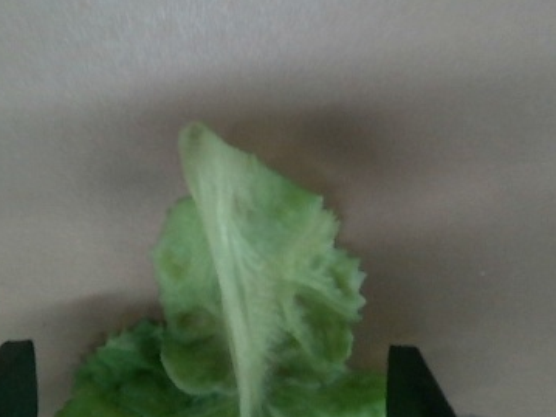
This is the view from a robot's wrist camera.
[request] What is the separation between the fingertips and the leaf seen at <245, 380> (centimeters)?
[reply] 1.0 centimeters
